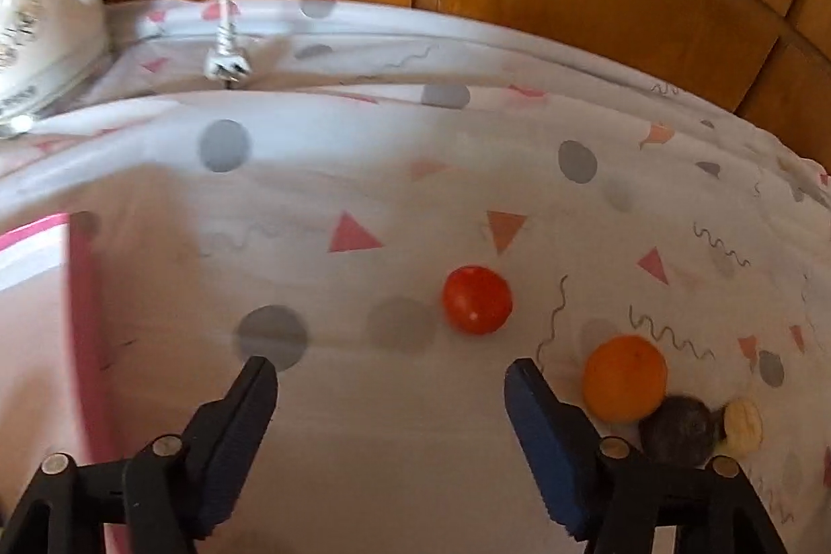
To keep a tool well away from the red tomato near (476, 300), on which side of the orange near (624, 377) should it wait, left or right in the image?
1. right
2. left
1
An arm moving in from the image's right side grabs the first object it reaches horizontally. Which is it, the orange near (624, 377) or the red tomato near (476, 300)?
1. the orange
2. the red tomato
1
